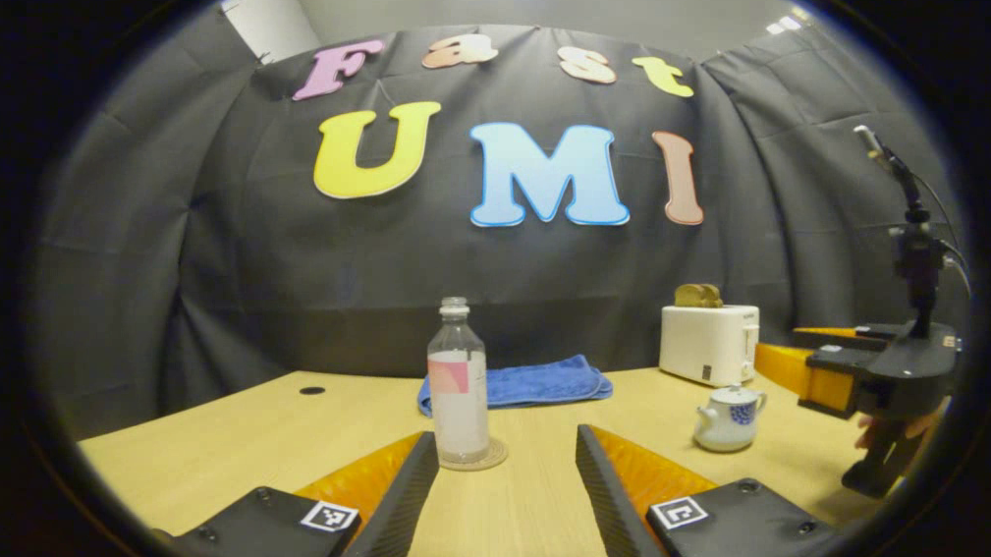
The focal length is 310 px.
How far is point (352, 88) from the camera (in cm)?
66.6
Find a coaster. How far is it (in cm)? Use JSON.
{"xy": [495, 457], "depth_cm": 32.9}
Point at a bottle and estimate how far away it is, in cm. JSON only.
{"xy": [456, 349], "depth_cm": 31.7}
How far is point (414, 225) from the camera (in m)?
0.674
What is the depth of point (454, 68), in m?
0.682
